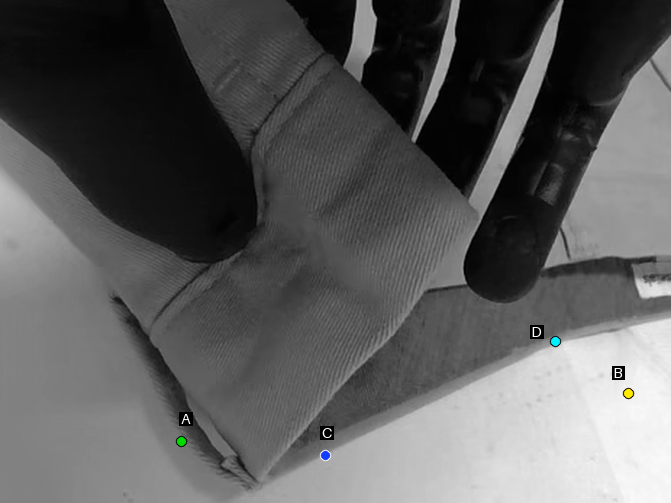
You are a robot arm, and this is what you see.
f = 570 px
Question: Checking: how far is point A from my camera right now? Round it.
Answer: 14 centimeters

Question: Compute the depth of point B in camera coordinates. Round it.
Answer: 23 centimeters

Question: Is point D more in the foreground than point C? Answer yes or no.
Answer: No

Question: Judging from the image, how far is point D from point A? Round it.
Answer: 15 centimeters

